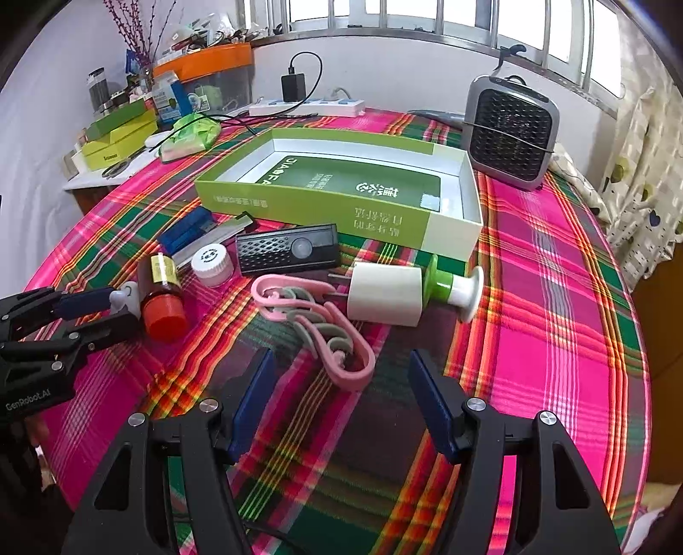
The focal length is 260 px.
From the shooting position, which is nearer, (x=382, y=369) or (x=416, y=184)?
(x=382, y=369)

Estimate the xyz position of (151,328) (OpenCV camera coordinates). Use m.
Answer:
(-0.106, 0.024, 0.119)

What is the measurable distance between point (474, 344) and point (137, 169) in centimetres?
58.9

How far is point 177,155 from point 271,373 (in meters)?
0.411

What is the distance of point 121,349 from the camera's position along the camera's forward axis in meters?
0.132

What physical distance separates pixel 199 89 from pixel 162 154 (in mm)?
362

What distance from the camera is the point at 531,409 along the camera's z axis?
0.106m

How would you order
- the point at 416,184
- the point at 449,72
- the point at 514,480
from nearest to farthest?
the point at 514,480, the point at 416,184, the point at 449,72

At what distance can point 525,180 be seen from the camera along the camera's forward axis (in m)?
0.241

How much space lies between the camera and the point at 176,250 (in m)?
0.184

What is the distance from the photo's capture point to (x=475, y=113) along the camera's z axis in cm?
22.6

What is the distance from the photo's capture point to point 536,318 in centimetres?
14.2

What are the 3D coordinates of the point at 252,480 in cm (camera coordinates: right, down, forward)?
(-4.0, 9.0, 9.2)

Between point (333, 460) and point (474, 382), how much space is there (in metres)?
0.083

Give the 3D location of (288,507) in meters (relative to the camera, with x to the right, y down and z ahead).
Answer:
(-0.023, 0.098, 0.084)

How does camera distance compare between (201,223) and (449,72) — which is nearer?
(201,223)

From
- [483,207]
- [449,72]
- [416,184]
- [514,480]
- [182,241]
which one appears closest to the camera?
[514,480]

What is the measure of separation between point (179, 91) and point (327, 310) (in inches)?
29.64

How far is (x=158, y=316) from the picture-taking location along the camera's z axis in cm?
11.9

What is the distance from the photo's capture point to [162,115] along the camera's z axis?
508 millimetres

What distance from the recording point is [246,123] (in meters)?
0.446

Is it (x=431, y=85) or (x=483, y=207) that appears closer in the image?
(x=483, y=207)

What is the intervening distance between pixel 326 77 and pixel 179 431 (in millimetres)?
782
